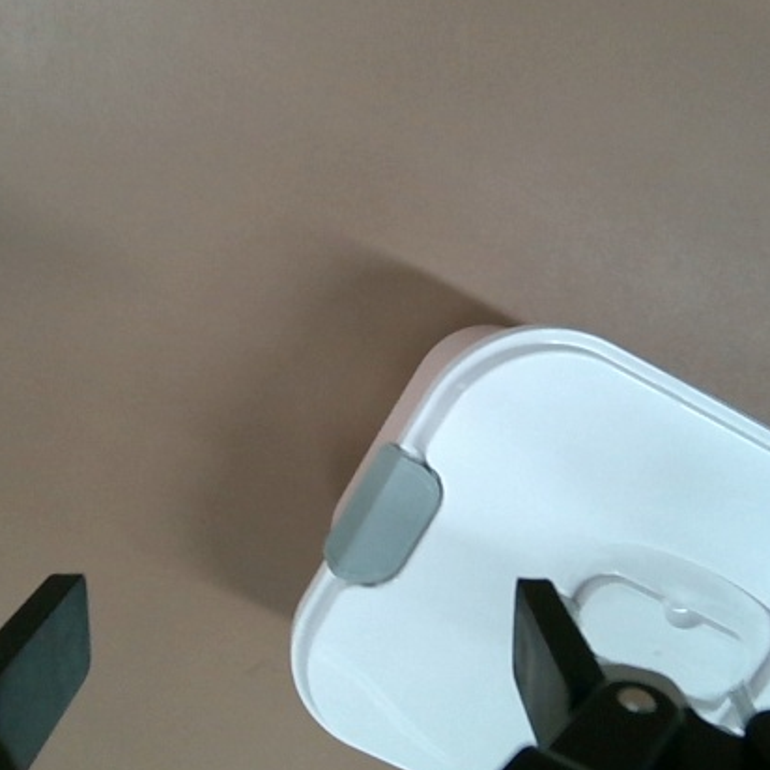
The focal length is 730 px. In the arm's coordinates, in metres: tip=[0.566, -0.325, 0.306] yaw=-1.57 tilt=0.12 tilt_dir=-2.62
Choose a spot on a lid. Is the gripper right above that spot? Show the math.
Lid: pixel (716, 559)
Spot straight below the gripper: (300, 347)
Gap right in the picture ≈ 0.198 m
Gap up in the picture ≈ -0.079 m
Picture right, in the arm's axes = (cos(yaw), sin(yaw)) = (cos(-1.57), sin(-1.57)) = (0.001, -1.000)
Picture up, in the arm's axes = (-sin(yaw), cos(yaw)) = (1.000, 0.001)
Move = gap right × picture right + gap up × picture up = 0.198 × (0.001, -1.000) + (-0.079) × (1.000, 0.001) = (-0.079, -0.198) m
New position = tip + move = (0.566, -0.325) + (-0.079, -0.198) = (0.487, -0.523) m
Length of the move = √((-0.079)² + (-0.198)²) = 0.213 m
Lined up (within 0.02 m)? 0.213 ≥ 0.02, so no
